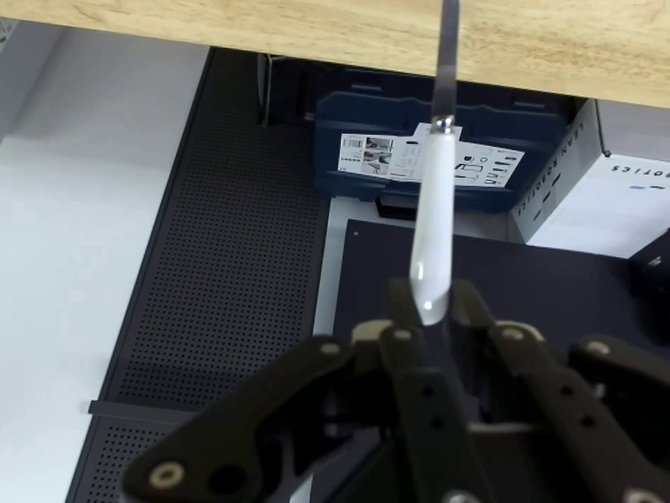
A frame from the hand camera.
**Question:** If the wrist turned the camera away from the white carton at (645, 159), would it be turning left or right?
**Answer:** Left

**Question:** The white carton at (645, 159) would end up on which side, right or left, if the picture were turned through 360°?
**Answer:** Right

